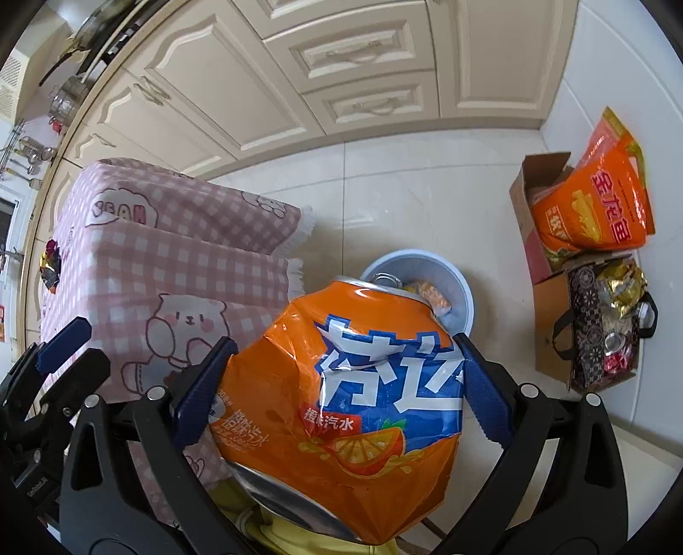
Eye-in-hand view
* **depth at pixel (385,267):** 54.7 centimetres
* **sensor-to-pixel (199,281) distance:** 23.8 centimetres
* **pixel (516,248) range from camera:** 66.7 centimetres
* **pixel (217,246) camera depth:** 26.5 centimetres
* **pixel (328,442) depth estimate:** 8.1 centimetres
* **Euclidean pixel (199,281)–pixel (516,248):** 79.1 centimetres
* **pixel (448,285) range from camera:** 58.1 centimetres
